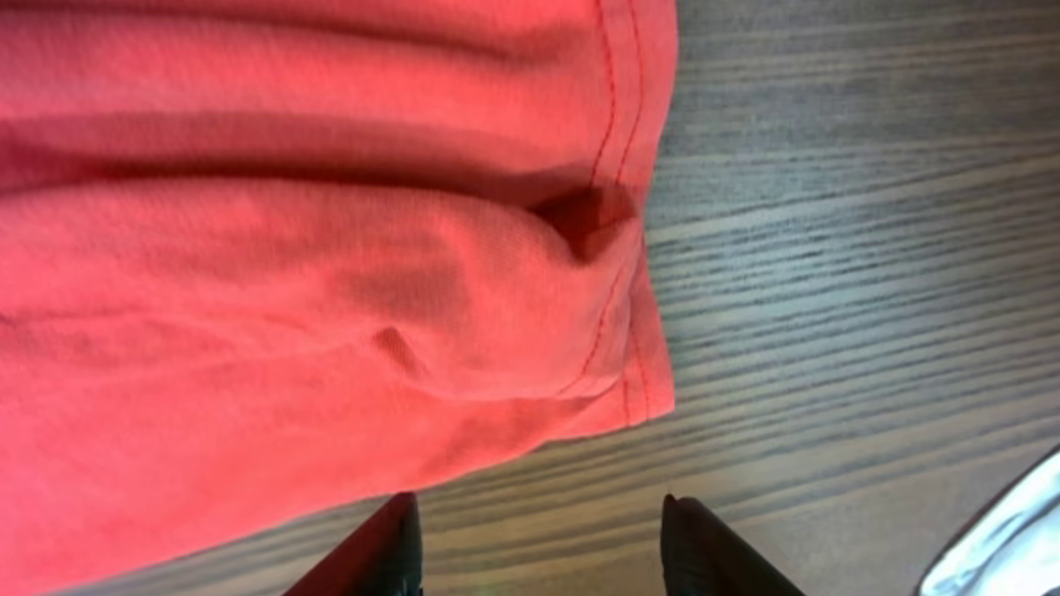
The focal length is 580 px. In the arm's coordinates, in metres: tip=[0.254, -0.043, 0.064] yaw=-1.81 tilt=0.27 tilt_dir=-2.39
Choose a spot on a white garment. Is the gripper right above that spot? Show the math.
White garment: at (1050, 534)
Going straight down, the gripper lands at: (513, 366)
Offset right in the picture ≈ 0.257 m
Offset up in the picture ≈ -0.160 m
Picture right, in the arm's axes = (cos(yaw), sin(yaw)) = (cos(-1.81), sin(-1.81)) = (-0.237, -0.972)
Picture up, in the arm's axes = (-sin(yaw), cos(yaw)) = (0.972, -0.237)
Move = offset right * picture right + offset up * picture up = 0.257 * (-0.237, -0.972) + (-0.160) * (0.972, -0.237) = (-0.216, -0.212) m
Goal = tip + move = (0.254, -0.043) + (-0.216, -0.212) = (0.038, -0.255) m
Distance to move = sqrt((-0.216)^2 + (-0.212)^2) = 0.303 m
Lined up (within 0.02 m)? 0.303 >= 0.02, so no
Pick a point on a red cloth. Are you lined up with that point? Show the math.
Red cloth: at (323, 302)
Going straight down, the gripper lands at: (513, 366)
Offset right in the picture ≈ -0.036 m
Offset up in the picture ≈ 0.020 m
Picture right, in the arm's axes = (cos(yaw), sin(yaw)) = (cos(-1.81), sin(-1.81)) = (-0.237, -0.972)
Picture up, in the arm's axes = (-sin(yaw), cos(yaw)) = (0.972, -0.237)
Move = offset right * picture right + offset up * picture up = -0.036 * (-0.237, -0.972) + 0.020 * (0.972, -0.237) = (0.028, 0.030) m
Goal = tip + move = (0.254, -0.043) + (0.028, 0.030) = (0.282, -0.013) m
Distance to move = sqrt(0.028^2 + 0.030^2) = 0.041 m
Lined up (within 0.02 m)? 0.041 >= 0.02, so no
